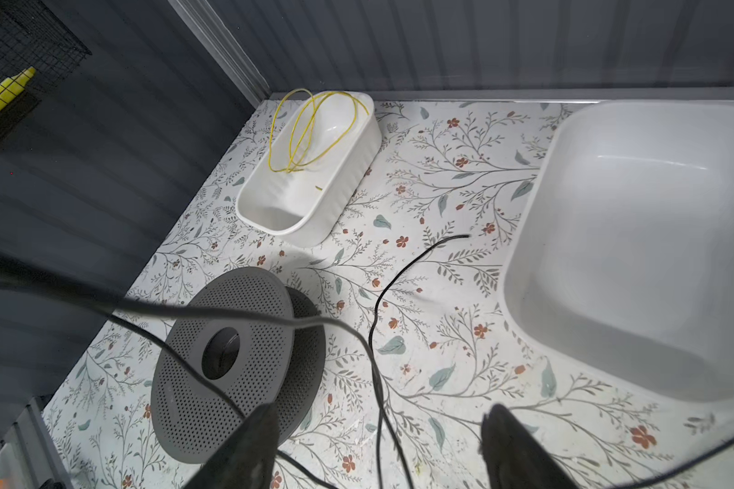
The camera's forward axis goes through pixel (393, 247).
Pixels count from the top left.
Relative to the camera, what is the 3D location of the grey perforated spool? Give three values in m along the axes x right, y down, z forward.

(-0.186, 0.125, 0.364)

